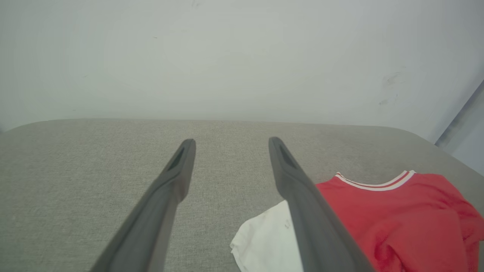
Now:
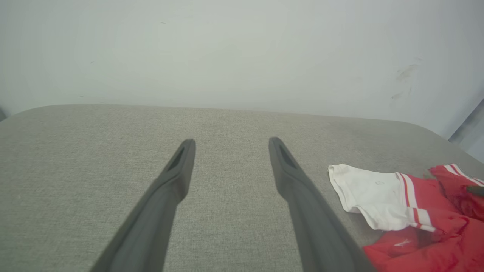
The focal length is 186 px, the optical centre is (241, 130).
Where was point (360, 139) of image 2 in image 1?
[349, 147]
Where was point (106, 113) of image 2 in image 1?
[99, 129]
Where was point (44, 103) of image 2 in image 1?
[36, 117]
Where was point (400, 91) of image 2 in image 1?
[387, 98]
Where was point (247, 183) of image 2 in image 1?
[240, 196]
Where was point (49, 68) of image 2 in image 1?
[41, 83]
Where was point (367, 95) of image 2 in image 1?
[355, 102]
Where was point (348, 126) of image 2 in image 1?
[337, 134]
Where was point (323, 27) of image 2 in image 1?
[311, 39]
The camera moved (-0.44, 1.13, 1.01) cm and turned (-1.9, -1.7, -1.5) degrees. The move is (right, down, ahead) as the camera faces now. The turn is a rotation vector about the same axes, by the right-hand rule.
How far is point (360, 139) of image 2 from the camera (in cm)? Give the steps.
Match in image 1: (349, 147)
Lens distortion: small
Without the rotation = (349, 147) rotated by (1.9, 1.7, 1.5) degrees = (356, 144)
Shift in y = 144 − 139 = 5 px, too small to triangulate
Depth ≈ 40.1 cm
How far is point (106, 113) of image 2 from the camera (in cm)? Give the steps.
Match in image 1: (99, 129)
Lens distortion: small
Without the rotation = (99, 129) rotated by (1.9, 1.7, 1.5) degrees = (108, 119)
Shift in y = 119 − 113 = 6 px, too small to triangulate
Depth ≈ 38.4 cm
